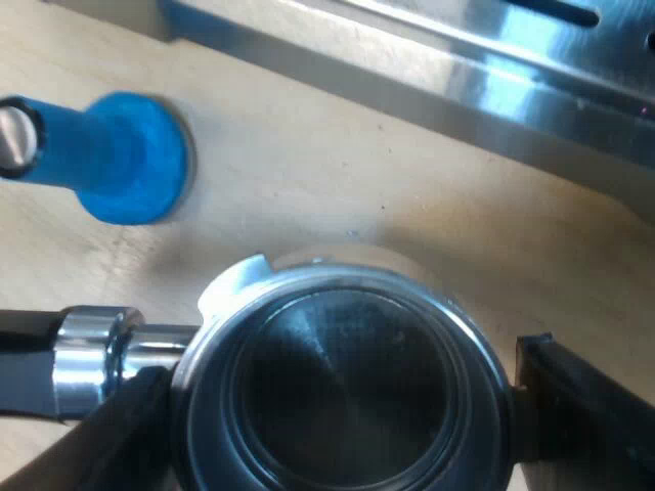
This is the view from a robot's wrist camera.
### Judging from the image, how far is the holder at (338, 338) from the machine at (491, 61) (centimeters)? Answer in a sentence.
The distance of the holder at (338, 338) from the machine at (491, 61) is about 8.5 centimetres.

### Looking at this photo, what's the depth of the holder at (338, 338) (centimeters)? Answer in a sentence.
In camera coordinates, the holder at (338, 338) has a depth of 12.3 centimetres.

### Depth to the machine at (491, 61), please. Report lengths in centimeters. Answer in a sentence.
The z-distance from the camera to the machine at (491, 61) is 16.0 centimetres.

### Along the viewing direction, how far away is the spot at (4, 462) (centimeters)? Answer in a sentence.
The camera sees the spot at (4, 462) at a depth of 27.5 centimetres.

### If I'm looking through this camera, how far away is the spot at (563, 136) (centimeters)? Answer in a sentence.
The camera is separated from the spot at (563, 136) by 16.2 centimetres.

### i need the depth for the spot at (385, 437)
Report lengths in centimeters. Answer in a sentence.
The distance from the camera to the spot at (385, 437) is 12.3 centimetres.

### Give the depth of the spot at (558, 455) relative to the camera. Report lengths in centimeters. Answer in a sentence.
The camera is separated from the spot at (558, 455) by 9.7 centimetres.

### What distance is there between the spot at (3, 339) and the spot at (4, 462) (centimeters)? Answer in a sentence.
The estimated distance from the spot at (4, 462) to the spot at (3, 339) is 17.7 centimetres.

